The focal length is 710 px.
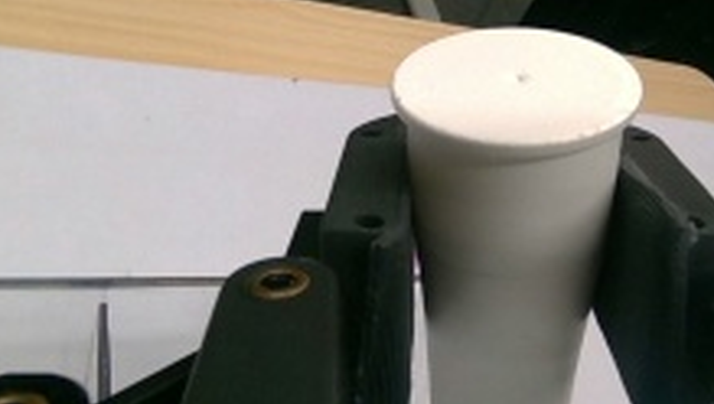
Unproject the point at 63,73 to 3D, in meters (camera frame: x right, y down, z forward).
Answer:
(-0.115, -0.051, 0.295)

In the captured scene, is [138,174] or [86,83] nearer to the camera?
[138,174]

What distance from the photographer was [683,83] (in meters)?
0.531

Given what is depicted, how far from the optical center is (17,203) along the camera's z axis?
0.251 m

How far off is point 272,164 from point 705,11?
1063mm

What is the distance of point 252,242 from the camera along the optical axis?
0.890ft

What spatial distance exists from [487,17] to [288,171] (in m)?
1.541

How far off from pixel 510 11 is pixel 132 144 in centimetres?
166.7

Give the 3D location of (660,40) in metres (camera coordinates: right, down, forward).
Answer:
(0.536, -0.285, 1.184)

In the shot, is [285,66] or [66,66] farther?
[285,66]

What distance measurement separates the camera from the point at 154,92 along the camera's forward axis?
0.998 ft

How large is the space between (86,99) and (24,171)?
0.043 metres

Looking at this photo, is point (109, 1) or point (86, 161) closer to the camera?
point (86, 161)

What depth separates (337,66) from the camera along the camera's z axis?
387mm

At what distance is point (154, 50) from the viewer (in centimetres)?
34.8

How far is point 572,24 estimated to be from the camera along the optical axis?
1.223 meters

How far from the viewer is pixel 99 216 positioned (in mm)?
258
